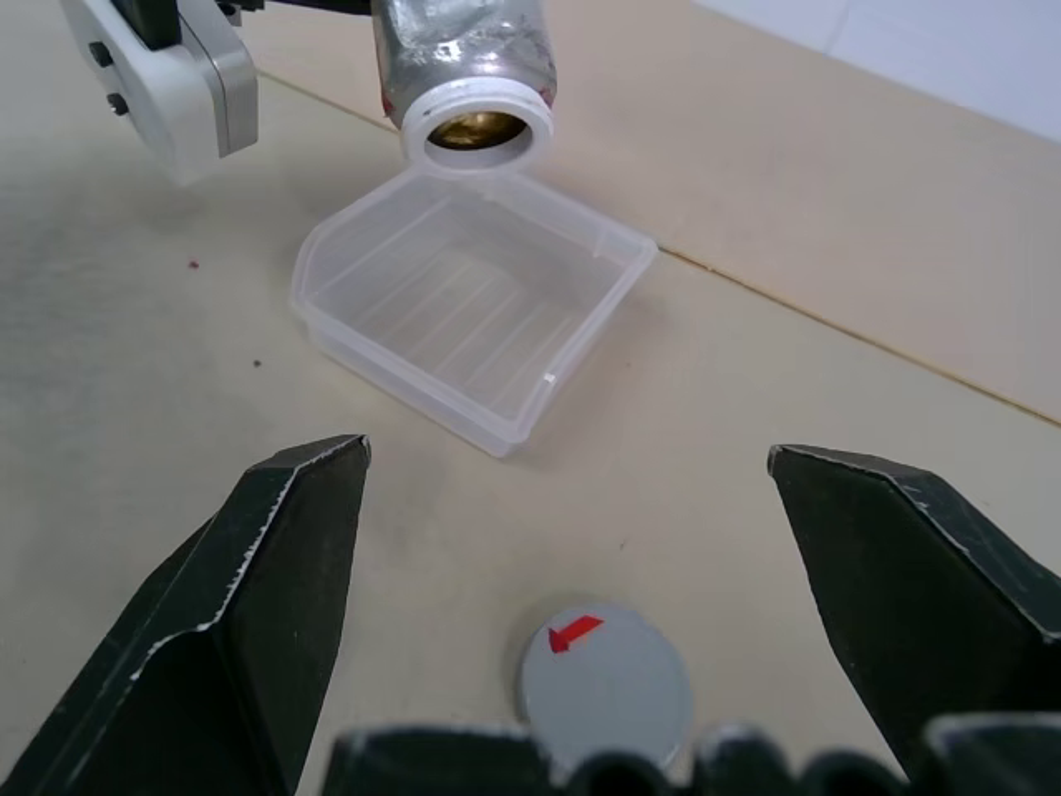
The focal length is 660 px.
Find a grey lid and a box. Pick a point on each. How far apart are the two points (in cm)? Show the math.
Grey lid: at (602, 687), depth ≈ 17.8 cm
Box: at (471, 305), depth ≈ 27.0 cm
Offset across the image ≈ 12.5 cm
Depth offset = 27.0 - 17.8 = 9.2 cm
Distance = √(offset across the image² + depth offset²) = √(12.5² + 9.2²) = 15.5 cm
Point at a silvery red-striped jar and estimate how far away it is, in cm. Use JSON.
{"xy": [465, 67], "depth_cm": 18.9}
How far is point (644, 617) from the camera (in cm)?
19.1
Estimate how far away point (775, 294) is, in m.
0.320
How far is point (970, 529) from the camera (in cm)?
6.7
